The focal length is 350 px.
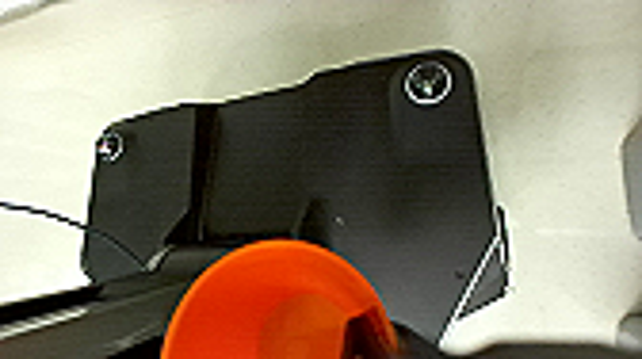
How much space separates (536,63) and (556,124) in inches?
4.83

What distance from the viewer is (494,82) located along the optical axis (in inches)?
26.14

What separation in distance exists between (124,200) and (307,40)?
0.53 metres

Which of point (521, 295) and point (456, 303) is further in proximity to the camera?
point (521, 295)

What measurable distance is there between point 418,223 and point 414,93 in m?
0.16

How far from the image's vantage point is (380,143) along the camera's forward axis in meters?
0.44

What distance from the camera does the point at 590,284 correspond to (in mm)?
572

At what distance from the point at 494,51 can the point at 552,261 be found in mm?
405

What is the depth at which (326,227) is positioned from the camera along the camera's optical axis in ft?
1.44

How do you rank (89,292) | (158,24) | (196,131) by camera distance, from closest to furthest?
1. (89,292)
2. (196,131)
3. (158,24)

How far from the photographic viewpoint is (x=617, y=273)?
1.843 feet

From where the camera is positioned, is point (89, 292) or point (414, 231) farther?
point (414, 231)

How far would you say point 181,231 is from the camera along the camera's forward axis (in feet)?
1.74

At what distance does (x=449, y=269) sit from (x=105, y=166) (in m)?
0.60

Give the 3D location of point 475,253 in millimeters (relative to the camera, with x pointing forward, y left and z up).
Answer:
(372, -167, -80)

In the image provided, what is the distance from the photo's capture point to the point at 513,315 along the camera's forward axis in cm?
60.4

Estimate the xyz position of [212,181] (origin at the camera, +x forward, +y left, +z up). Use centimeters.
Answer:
(56.5, 17.7, -0.3)

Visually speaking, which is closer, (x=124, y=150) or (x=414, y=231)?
(x=414, y=231)

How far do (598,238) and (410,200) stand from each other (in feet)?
1.31

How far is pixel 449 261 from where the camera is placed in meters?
0.38

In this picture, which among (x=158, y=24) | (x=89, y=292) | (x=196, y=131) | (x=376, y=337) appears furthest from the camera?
(x=158, y=24)

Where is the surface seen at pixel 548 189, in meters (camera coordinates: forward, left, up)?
(0.609, -0.403, -0.017)

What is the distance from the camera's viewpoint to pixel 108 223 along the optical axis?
59.3 cm
